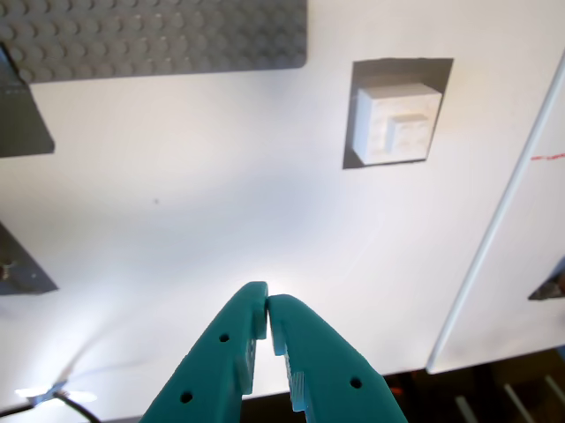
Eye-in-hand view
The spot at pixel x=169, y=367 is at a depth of 27.5 centimeters.
